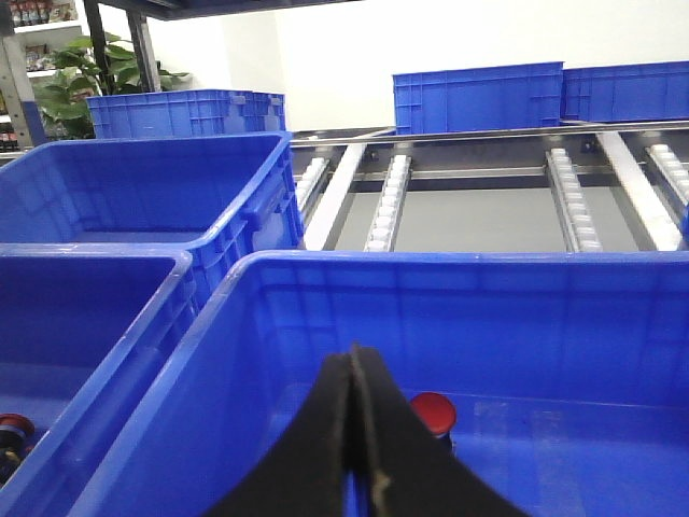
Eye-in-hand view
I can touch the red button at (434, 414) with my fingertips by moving 69 millimetres right, 194 millimetres down and 239 millimetres forward.
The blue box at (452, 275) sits 439 millimetres from the camera.
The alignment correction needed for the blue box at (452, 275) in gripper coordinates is 91 millimetres right and 105 millimetres down.
